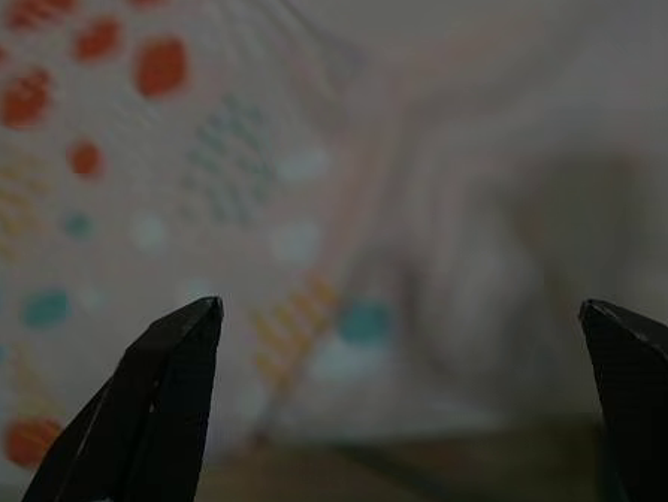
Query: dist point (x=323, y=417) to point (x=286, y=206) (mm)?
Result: 97 mm
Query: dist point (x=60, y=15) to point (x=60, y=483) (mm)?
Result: 340 mm
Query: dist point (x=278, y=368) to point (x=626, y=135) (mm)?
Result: 178 mm
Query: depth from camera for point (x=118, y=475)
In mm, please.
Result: 67 mm
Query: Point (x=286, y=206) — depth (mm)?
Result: 278 mm
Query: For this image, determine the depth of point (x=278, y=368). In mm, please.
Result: 271 mm
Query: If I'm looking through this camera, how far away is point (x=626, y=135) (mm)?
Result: 244 mm
